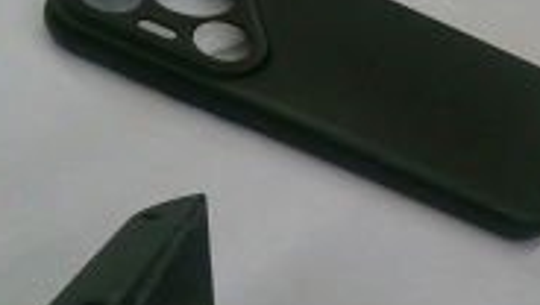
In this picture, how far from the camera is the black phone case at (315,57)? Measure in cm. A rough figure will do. About 21 centimeters
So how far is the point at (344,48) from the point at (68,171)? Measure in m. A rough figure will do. About 0.09 meters
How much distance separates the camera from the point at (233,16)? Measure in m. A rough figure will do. About 0.21 meters
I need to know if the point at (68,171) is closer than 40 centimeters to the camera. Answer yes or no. Yes
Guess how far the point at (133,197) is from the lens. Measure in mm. About 173 millimeters
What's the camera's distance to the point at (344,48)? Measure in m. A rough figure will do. About 0.21 meters
